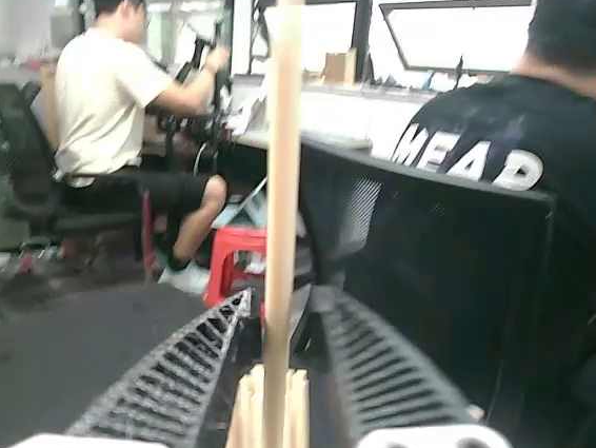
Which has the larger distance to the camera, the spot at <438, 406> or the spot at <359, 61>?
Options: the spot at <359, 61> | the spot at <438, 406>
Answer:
the spot at <359, 61>
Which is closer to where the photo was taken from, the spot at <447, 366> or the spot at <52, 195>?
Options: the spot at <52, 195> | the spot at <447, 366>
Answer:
the spot at <447, 366>
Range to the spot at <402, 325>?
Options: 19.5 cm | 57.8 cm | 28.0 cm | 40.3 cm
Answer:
57.8 cm
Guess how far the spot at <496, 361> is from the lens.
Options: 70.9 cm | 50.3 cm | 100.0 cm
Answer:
50.3 cm
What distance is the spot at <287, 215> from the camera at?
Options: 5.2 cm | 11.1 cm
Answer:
11.1 cm
